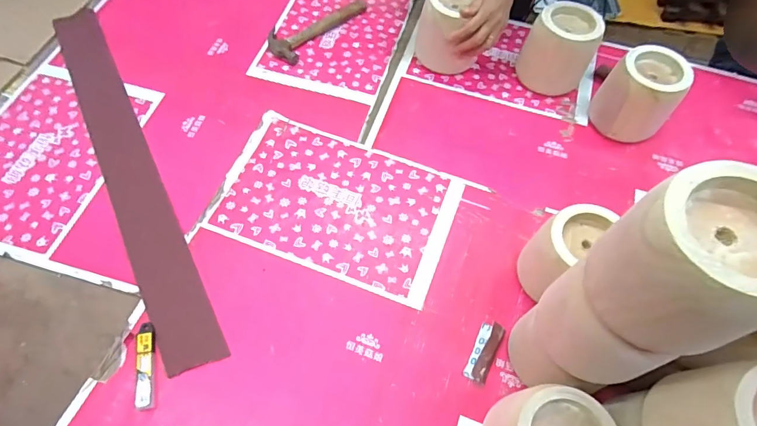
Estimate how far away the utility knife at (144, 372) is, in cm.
63.8
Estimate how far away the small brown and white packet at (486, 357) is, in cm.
66.3
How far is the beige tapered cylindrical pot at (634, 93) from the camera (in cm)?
84.3
